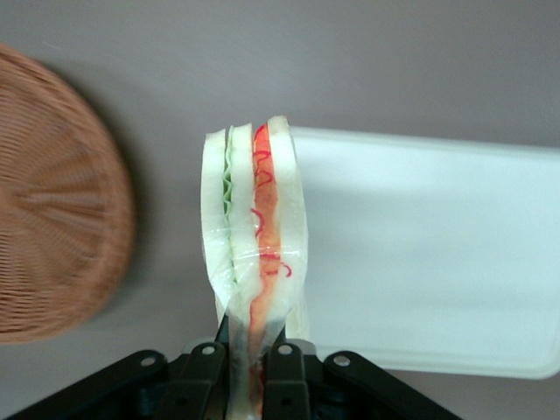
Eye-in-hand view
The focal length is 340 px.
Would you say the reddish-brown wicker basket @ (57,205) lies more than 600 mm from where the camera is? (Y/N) N
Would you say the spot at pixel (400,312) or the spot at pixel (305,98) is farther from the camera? the spot at pixel (400,312)
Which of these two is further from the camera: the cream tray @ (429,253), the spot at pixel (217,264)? the cream tray @ (429,253)
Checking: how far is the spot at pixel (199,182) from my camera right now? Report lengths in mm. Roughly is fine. about 359 mm
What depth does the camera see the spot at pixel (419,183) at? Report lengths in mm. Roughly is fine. about 355 mm
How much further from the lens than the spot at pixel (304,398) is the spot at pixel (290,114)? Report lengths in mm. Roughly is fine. about 254 mm
